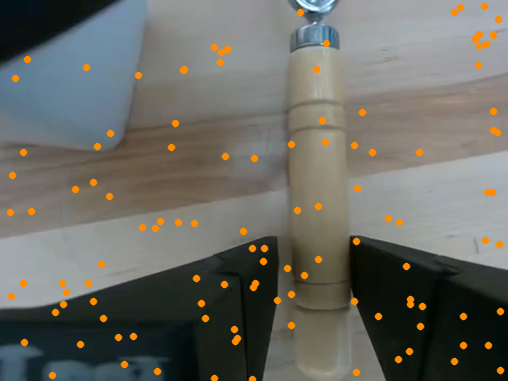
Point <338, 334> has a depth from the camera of nine centimetres.
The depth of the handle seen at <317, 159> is ten centimetres.
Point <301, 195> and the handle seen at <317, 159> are one centimetre apart.
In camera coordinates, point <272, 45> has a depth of eleven centimetres.
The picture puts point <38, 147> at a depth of eleven centimetres.
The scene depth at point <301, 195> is ten centimetres.
